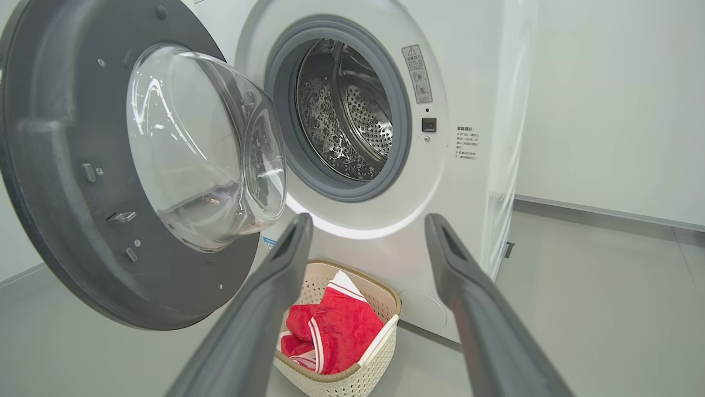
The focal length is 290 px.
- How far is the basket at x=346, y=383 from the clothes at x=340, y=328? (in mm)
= 84
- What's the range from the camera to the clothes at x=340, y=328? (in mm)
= 477
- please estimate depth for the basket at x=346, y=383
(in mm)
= 419
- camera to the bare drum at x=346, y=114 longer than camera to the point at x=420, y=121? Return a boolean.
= true
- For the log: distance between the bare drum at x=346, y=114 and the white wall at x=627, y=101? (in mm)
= 715
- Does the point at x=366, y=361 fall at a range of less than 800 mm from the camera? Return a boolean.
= true
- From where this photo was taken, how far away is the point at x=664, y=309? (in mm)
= 560
